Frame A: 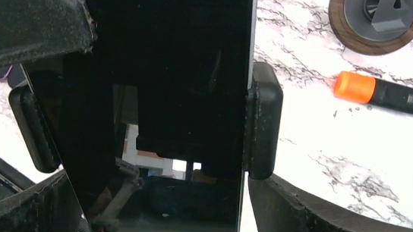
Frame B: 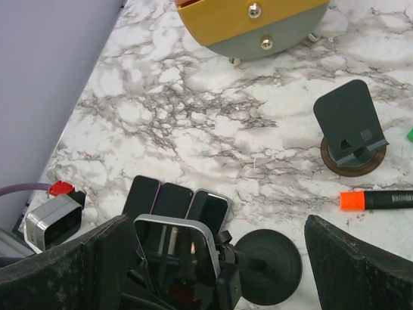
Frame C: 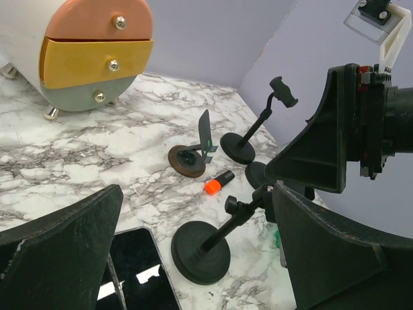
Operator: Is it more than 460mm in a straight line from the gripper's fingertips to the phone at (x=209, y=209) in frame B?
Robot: no
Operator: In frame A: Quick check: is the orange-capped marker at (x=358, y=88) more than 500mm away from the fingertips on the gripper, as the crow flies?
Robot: no
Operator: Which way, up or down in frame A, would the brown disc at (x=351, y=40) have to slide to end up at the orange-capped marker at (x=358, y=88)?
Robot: down
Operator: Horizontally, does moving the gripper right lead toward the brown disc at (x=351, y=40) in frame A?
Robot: yes
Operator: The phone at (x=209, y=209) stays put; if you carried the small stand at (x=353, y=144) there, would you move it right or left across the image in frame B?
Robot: left
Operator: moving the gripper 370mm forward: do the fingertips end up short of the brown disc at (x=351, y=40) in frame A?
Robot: no
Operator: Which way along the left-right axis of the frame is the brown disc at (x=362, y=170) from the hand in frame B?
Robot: right
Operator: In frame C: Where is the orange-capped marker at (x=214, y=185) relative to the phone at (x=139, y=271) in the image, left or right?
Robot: right
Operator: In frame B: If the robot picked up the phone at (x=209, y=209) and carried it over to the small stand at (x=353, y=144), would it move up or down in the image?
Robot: up
